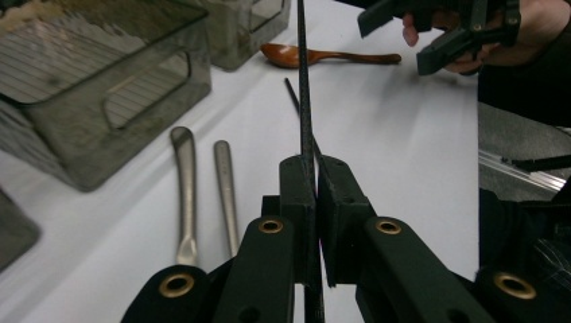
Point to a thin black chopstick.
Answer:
(300,94)

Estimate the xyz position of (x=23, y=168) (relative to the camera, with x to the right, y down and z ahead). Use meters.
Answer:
(-0.189, 0.005, 0.209)

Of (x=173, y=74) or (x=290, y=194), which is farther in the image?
(x=173, y=74)

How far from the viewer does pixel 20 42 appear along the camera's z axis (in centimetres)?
31.3

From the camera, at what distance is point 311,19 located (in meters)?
0.43

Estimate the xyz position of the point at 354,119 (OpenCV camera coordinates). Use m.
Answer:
(0.069, -0.042, 0.290)

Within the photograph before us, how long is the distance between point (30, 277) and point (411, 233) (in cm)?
20.3

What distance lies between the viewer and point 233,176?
22.7cm

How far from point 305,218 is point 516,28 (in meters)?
0.25

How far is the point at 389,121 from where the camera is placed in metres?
0.29

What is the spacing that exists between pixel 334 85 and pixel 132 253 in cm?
25.2

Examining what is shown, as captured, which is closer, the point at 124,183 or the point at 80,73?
the point at 124,183

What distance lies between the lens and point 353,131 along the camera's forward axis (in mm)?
278

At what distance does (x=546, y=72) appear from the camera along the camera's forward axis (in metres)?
0.29

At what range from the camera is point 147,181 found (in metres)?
0.21

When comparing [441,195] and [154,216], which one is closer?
[154,216]

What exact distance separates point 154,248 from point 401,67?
13.39 inches

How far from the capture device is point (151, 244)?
0.602 feet
